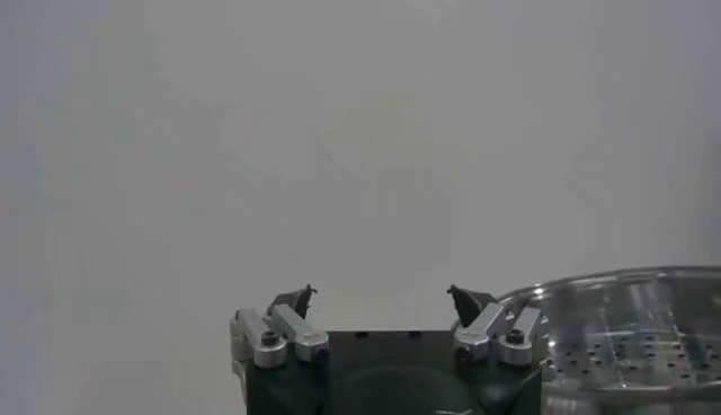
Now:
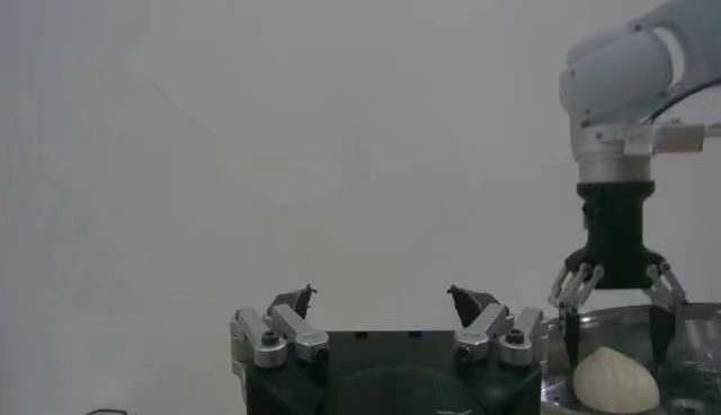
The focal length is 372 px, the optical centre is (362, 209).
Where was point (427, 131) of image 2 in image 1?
[381, 112]
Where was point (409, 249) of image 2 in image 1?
[368, 233]
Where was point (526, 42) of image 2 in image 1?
[476, 20]
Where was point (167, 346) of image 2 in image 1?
[116, 350]
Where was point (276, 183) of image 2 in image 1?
[226, 170]
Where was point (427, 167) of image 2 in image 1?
[383, 149]
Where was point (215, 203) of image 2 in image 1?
[160, 194]
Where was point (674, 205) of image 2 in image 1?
[618, 179]
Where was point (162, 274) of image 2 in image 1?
[106, 273]
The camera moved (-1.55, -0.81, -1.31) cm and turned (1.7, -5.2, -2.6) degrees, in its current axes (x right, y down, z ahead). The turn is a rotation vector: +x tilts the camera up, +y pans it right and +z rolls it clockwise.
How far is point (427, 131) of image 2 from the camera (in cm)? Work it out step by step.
In image 1: (381, 112)
Lens distortion: small
Corrected for the turn = (381, 112) rotated by (-1.7, 5.2, 2.6) degrees = (419, 125)
Shift in x = 419 - 427 = -8 px, too small to triangulate
Depth by eye ≈ 60.6 cm
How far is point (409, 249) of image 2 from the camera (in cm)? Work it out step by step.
In image 1: (368, 233)
Lens distortion: small
Corrected for the turn = (368, 233) rotated by (-1.7, 5.2, 2.6) degrees = (401, 245)
Shift in x = 401 - 409 = -8 px, too small to triangulate
Depth by eye ≈ 61.8 cm
